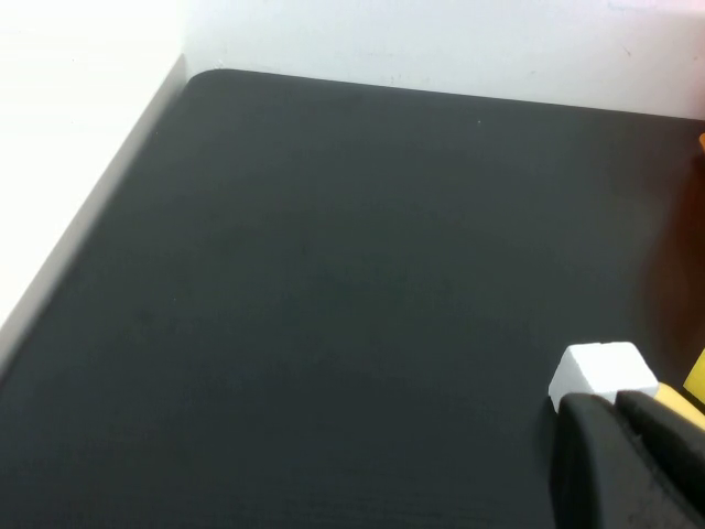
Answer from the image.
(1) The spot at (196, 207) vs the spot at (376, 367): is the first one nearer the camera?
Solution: no
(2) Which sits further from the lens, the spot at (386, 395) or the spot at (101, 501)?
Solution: the spot at (386, 395)
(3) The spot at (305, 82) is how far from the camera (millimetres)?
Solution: approx. 523 mm
